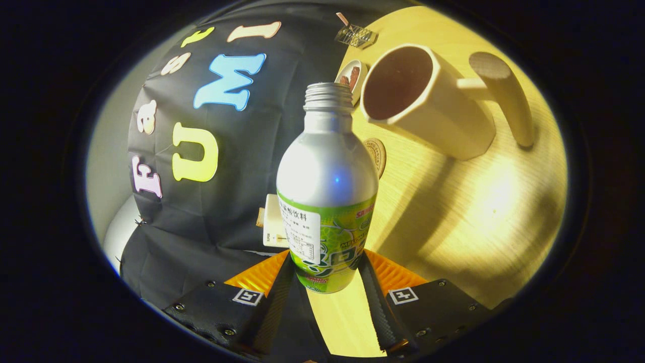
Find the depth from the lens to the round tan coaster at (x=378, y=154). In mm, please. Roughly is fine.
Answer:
264 mm
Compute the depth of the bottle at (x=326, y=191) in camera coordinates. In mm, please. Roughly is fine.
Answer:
78 mm
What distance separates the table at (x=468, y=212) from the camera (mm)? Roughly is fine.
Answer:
121 mm
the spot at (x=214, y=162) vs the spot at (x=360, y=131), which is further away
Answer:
the spot at (x=214, y=162)
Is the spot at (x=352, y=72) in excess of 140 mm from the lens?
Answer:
yep
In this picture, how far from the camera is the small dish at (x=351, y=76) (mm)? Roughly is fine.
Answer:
361 mm
